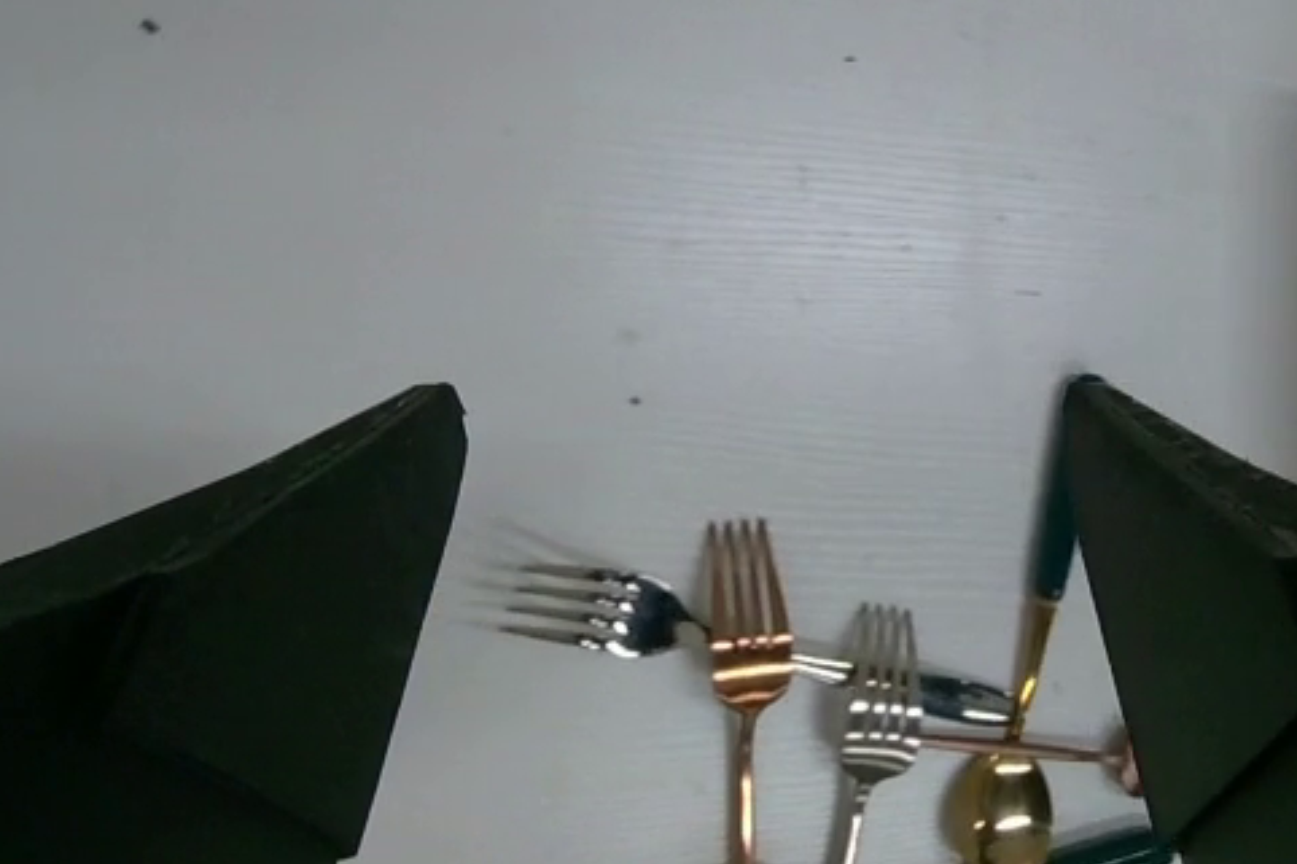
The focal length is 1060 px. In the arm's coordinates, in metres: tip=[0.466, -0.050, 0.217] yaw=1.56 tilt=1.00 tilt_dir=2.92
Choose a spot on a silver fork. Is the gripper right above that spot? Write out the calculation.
Silver fork: pixel (881, 741)
Going straight down, the gripper lands at: (593, 388)
Gap right in the picture: about 0.096 m
Gap up in the picture: about -0.121 m
Picture right, in the arm's axes = (cos(yaw), sin(yaw)) = (cos(1.56), sin(1.56)) = (0.011, 1.000)
Picture up, in the arm's axes = (-sin(yaw), cos(yaw)) = (-1.000, 0.011)
Move = gap right * picture right + gap up * picture up = 0.096 * (0.011, 1.000) + (-0.121) * (-1.000, 0.011) = (0.122, 0.095) m
Target = tip + move = (0.466, -0.050) + (0.122, 0.095) = (0.588, 0.045) m
Distance to move = sqrt(0.122^2 + 0.095^2) = 0.155 m
Lined up (within 0.02 m)? 0.155 >= 0.02, so no
